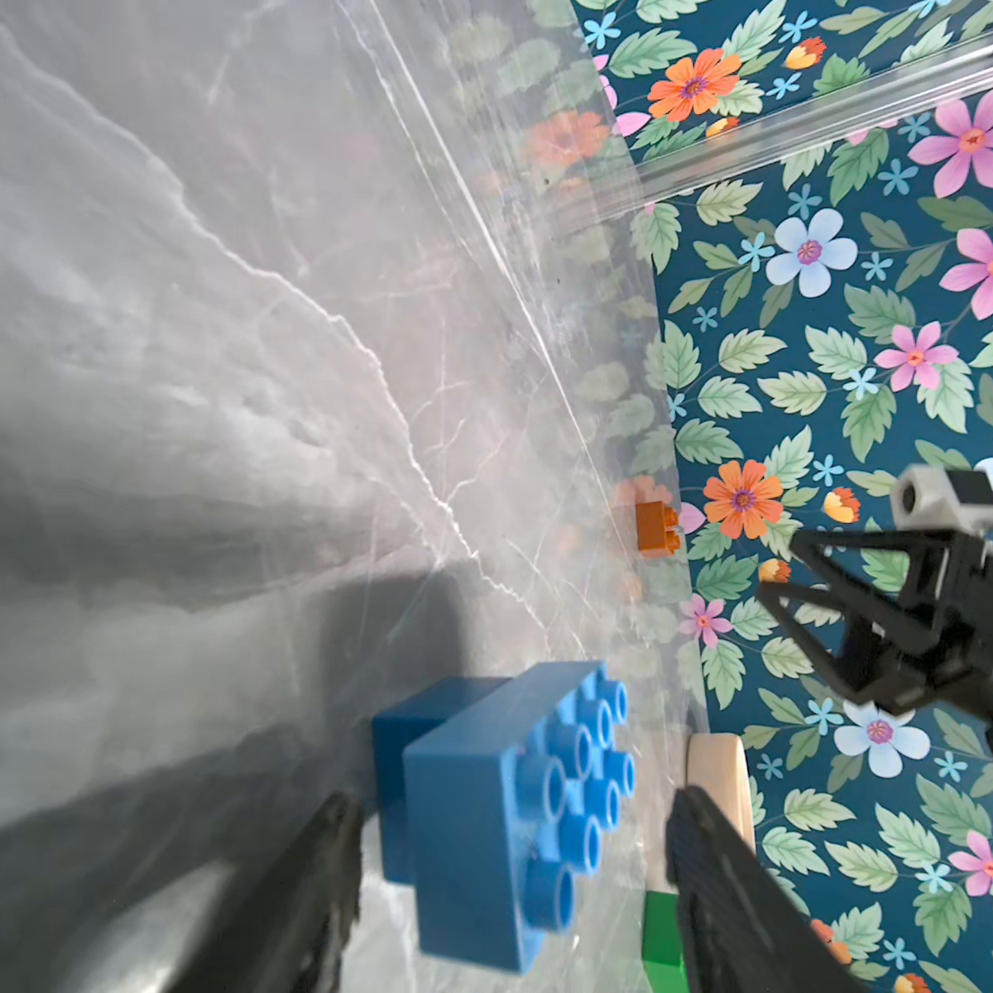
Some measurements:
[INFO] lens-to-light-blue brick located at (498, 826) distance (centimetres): 8.2
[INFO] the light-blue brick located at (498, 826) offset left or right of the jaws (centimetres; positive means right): -0.4
